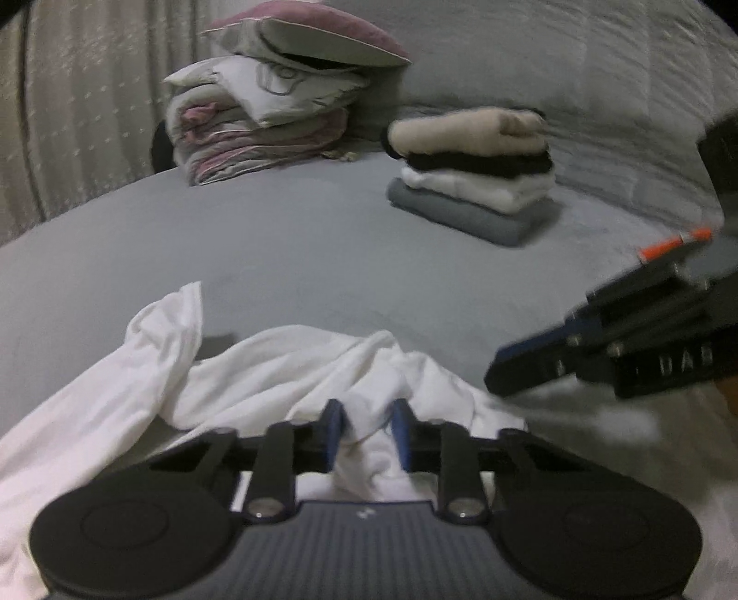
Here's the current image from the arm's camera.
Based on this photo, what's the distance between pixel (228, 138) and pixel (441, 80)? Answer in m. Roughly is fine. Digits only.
0.56
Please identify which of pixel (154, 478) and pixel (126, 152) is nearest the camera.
pixel (154, 478)
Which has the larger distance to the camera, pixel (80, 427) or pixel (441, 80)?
pixel (441, 80)
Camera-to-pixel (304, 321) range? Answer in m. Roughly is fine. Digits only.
0.26
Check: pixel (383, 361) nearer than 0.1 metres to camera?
no
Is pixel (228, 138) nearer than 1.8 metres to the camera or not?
yes
